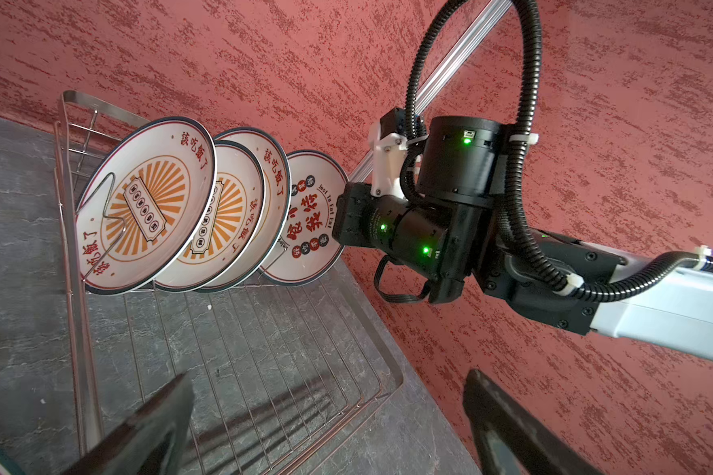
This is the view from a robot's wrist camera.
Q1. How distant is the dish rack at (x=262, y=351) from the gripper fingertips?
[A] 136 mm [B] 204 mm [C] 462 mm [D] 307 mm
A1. D

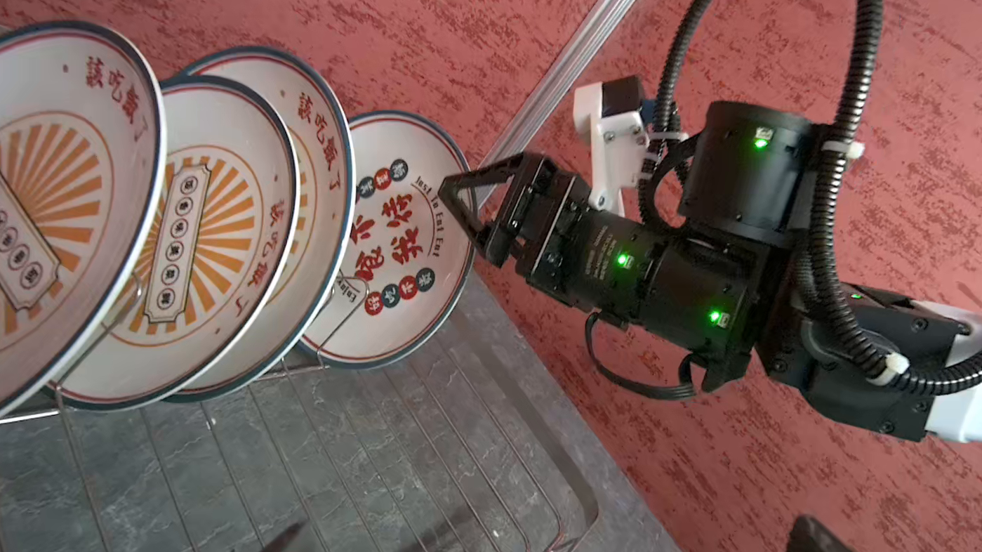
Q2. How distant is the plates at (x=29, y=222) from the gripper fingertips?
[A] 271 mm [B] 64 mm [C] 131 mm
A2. A

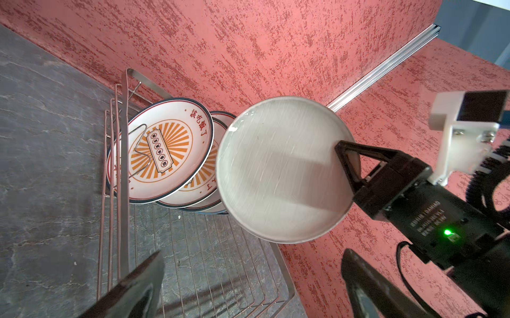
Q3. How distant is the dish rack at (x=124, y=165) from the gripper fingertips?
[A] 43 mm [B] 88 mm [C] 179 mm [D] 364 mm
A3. C

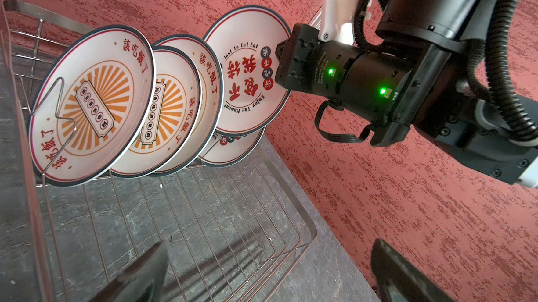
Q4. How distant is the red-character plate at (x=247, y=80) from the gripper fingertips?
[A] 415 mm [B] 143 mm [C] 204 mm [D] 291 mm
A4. D

